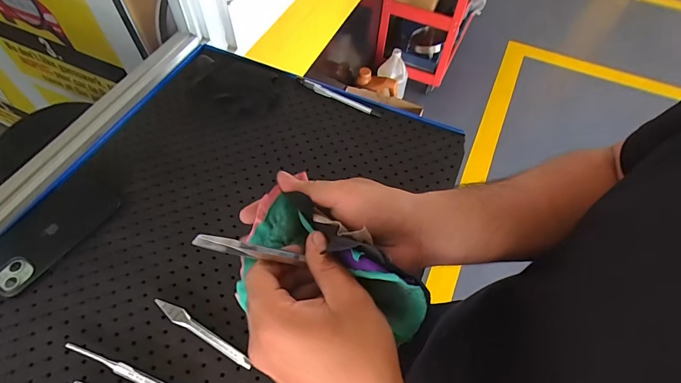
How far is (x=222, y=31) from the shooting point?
75.6 cm

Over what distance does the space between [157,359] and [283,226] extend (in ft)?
0.71

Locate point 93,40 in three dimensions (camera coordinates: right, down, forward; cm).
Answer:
(-55.6, -34.1, 85.0)

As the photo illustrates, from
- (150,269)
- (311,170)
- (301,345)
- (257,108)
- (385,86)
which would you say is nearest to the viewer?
(301,345)

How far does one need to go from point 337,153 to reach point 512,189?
0.25 metres

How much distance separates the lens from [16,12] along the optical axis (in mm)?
926

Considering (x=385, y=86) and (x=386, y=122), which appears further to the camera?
(x=385, y=86)

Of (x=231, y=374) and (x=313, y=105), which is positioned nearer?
(x=231, y=374)

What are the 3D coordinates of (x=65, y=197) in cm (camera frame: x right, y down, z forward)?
(-34.2, 0.7, 46.8)

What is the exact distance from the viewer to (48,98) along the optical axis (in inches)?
48.59

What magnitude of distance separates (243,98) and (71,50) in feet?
2.29

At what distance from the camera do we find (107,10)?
73.3cm

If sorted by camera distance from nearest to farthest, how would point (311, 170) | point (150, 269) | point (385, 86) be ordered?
point (150, 269)
point (311, 170)
point (385, 86)

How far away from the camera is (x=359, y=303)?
0.24 m

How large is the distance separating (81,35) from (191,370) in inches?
33.10

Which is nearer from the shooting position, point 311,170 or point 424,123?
point 311,170

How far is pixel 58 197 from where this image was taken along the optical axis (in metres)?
0.47

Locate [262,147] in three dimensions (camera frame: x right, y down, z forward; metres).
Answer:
(-0.109, -0.061, 0.529)

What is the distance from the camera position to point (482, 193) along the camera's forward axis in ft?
1.09

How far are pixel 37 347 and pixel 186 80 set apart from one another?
1.269 feet

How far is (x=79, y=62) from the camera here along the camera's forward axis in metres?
0.99

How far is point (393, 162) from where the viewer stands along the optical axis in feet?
1.73

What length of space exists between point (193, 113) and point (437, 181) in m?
0.37
